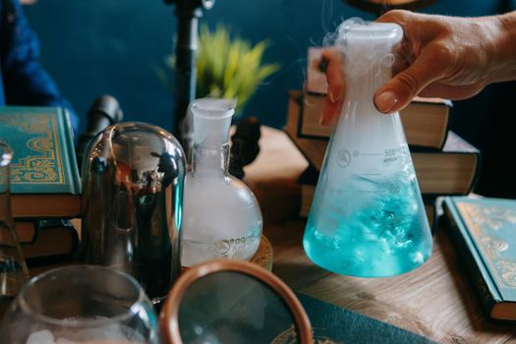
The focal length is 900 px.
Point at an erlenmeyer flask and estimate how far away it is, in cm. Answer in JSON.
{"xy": [367, 173], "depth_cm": 63.4}
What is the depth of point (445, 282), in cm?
68.8
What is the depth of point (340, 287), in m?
0.665
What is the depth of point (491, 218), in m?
0.749
